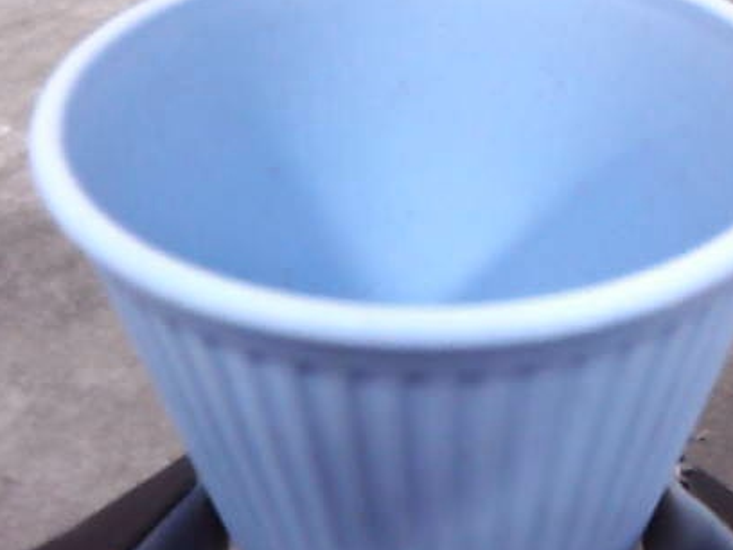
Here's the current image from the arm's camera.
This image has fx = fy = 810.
Figure out whether point x=194, y=536 or point x=85, y=486 is nearer the camera. Format: JSON
Answer:
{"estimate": "point x=194, y=536"}
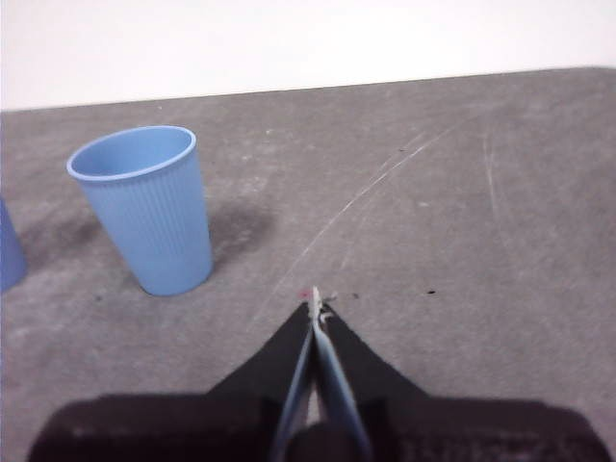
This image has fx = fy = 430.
Figure out whether point x=236, y=179 or point x=595, y=81 is nearer the camera. Format: JSON
Answer:
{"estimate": "point x=236, y=179"}
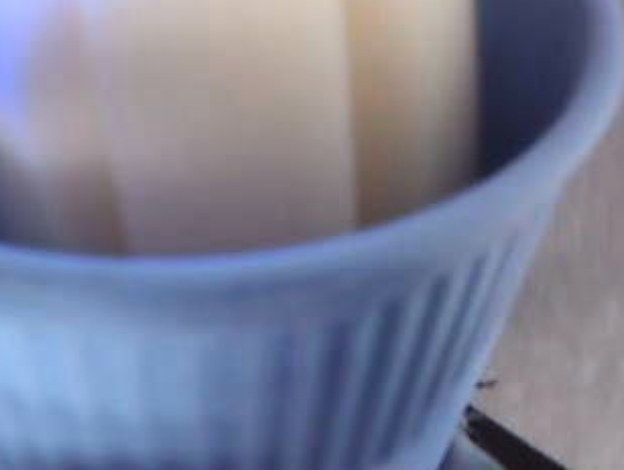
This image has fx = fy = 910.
Figure out whether point x=149, y=100 or point x=393, y=279 is nearer the camera. Format: JSON
Answer:
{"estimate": "point x=393, y=279"}
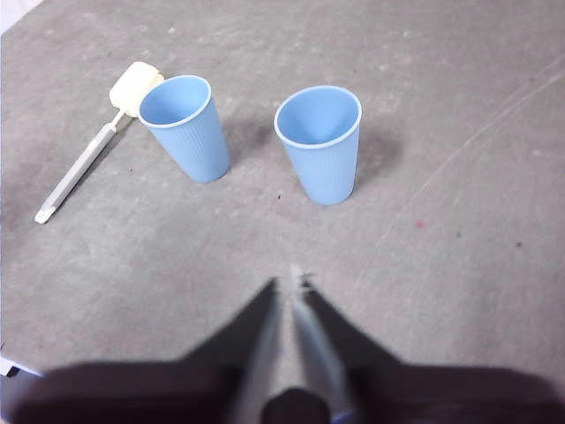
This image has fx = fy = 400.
Figure out whether point x=170, y=273 or point x=248, y=384 is nearer the camera. Format: JSON
Answer:
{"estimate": "point x=248, y=384"}
